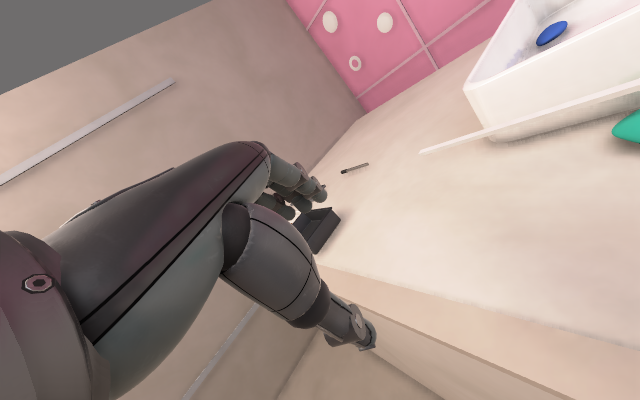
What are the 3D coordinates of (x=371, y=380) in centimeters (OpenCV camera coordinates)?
(23.1, 80.9, 103.1)

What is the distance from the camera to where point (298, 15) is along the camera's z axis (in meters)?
1.641

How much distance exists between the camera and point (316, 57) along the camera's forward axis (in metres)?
1.700

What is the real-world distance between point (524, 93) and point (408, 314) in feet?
1.265

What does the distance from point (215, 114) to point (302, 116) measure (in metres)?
0.559

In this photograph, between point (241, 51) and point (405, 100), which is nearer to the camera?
point (405, 100)

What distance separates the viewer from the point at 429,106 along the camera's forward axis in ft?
2.880

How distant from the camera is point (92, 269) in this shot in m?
0.049

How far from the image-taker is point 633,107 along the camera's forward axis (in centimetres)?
30.8

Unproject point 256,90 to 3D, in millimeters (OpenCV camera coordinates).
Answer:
(-396, -683, 1436)

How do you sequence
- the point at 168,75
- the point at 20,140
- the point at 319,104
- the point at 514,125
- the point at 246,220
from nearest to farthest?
the point at 246,220, the point at 514,125, the point at 20,140, the point at 168,75, the point at 319,104

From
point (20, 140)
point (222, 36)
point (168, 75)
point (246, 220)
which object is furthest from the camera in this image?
point (222, 36)

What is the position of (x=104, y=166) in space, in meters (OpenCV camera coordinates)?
(-0.967, -0.150, 1.033)

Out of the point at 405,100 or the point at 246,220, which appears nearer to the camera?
the point at 246,220

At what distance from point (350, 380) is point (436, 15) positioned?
1886 millimetres

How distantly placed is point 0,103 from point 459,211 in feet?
5.293

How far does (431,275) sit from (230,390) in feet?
4.521

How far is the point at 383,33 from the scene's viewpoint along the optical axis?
4.622ft

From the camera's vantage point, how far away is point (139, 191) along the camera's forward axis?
2.80 inches

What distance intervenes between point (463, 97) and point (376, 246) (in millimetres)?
592

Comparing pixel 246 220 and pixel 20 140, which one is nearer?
pixel 246 220

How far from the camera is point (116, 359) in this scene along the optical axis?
0.050m

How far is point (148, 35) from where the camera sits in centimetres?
117.1
